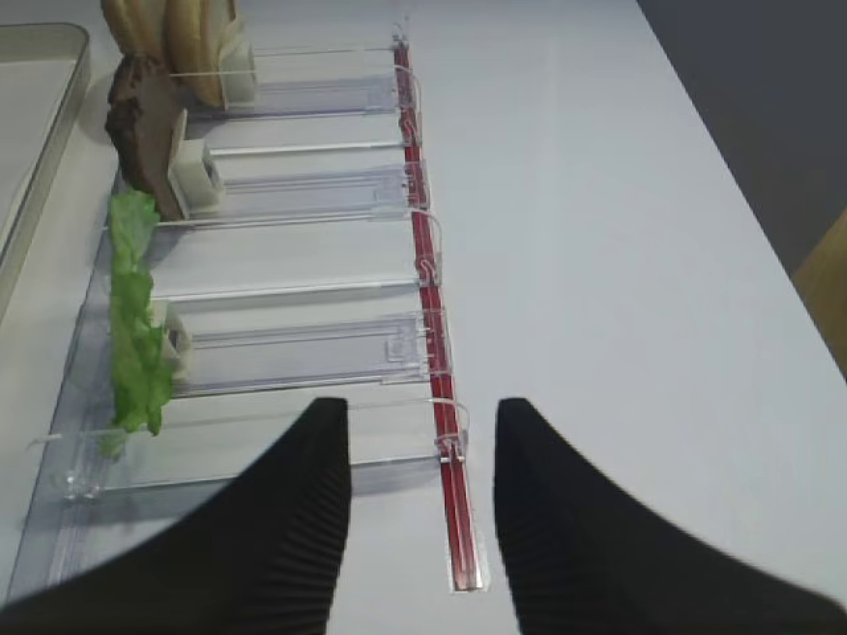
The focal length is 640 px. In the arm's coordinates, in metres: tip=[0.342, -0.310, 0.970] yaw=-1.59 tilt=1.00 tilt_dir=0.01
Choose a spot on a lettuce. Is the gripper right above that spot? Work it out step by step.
Lettuce: at (142, 376)
Spot straight below the gripper: (437, 610)
Offset right in the picture: about -0.114 m
Offset up in the picture: about 0.072 m
Picture right, in the arm's axes = (cos(yaw), sin(yaw)) = (cos(-1.59), sin(-1.59)) = (-0.019, -1.000)
Picture up, in the arm's axes = (-sin(yaw), cos(yaw)) = (1.000, -0.019)
Move = offset right * picture right + offset up * picture up = -0.114 * (-0.019, -1.000) + 0.072 * (1.000, -0.019) = (0.074, 0.113) m
New position = tip + move = (0.342, -0.310) + (0.074, 0.113) = (0.416, -0.197) m
Distance to move = sqrt(0.074^2 + 0.113^2) = 0.135 m
Lined up (within 0.02 m)? 0.135 >= 0.02, so no
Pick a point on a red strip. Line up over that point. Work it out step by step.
Red strip: at (454, 479)
Spot straight below the gripper: (437, 610)
Offset right in the picture: about 0.008 m
Offset up in the picture: about 0.055 m
Picture right, in the arm's axes = (cos(yaw), sin(yaw)) = (cos(-1.59), sin(-1.59)) = (-0.019, -1.000)
Picture up, in the arm's axes = (-sin(yaw), cos(yaw)) = (1.000, -0.019)
Move = offset right * picture right + offset up * picture up = 0.008 * (-0.019, -1.000) + 0.055 * (1.000, -0.019) = (0.055, -0.009) m
New position = tip + move = (0.342, -0.310) + (0.055, -0.009) = (0.397, -0.319) m
Distance to move = sqrt(0.055^2 + (-0.009)^2) = 0.056 m
Lined up before moving (within 0.02 m)? 0.056 >= 0.02, so no
